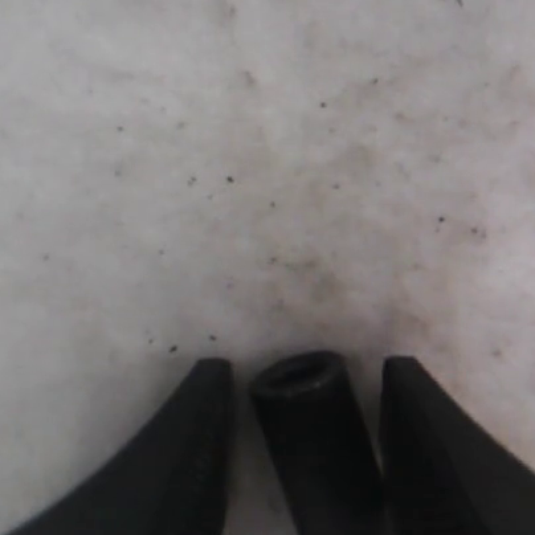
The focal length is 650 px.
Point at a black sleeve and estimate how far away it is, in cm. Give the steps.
Position in the image: (321, 468)
Edges: (278, 477), (371, 447)
Apparent size = √((371 − 278)² + (477 − 447)²) = 98 px
Physical size ≈ 1.7 cm
Distance from the camera = focal length × physical size ÷ apparent size = 650 × 1.7 ÷ 98 = 11.3 cm
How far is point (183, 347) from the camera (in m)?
0.119
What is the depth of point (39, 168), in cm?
11.2
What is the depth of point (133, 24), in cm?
11.1
